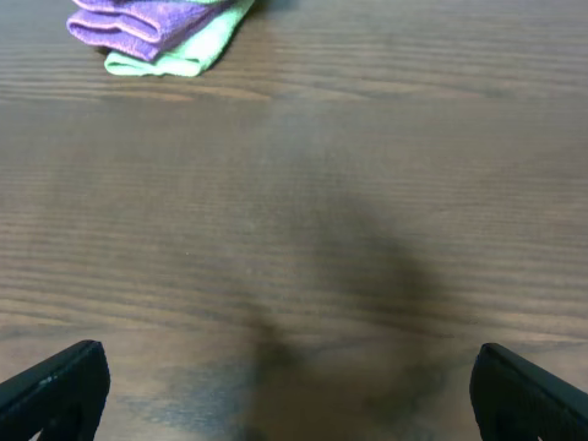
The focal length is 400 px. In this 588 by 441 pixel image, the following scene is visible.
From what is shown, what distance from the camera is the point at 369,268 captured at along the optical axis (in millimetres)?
227

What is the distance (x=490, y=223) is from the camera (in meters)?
0.239

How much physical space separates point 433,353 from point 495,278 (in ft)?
0.188

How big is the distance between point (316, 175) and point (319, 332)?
104 mm

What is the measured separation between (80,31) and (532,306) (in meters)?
0.367

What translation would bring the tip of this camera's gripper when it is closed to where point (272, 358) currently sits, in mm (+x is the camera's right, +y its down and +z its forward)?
(-8, 37, 108)

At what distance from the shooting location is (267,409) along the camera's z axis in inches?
7.48

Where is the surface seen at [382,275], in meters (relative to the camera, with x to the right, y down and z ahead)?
(0.050, 0.031, 0.225)

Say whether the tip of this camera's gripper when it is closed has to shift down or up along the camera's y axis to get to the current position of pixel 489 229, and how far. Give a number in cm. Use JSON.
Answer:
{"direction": "up", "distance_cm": 2.8}

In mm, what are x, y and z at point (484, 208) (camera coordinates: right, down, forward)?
(116, -7, 244)

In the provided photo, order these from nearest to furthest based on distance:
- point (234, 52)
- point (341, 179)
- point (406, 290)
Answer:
1. point (406, 290)
2. point (341, 179)
3. point (234, 52)

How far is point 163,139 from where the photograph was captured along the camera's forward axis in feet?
0.948

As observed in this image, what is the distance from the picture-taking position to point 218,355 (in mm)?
205

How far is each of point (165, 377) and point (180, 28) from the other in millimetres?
257

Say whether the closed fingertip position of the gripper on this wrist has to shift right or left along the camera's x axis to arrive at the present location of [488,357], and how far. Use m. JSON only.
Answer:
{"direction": "right", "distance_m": 0.046}

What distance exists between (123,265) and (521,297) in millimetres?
226

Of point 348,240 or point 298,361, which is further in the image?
point 348,240

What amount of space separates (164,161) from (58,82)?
142mm

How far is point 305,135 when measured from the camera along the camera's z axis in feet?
0.931

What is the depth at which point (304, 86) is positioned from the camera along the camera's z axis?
1.024 ft

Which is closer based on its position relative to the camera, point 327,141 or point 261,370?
point 261,370

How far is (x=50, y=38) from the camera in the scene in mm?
365

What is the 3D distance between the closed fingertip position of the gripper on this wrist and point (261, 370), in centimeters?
11.4

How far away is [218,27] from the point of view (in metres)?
0.333

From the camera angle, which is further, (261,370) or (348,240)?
(348,240)

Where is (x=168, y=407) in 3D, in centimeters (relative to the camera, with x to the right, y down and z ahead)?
(-6.2, 9.2, 19.3)

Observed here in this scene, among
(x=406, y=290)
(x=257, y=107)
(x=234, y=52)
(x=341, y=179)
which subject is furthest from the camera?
(x=234, y=52)
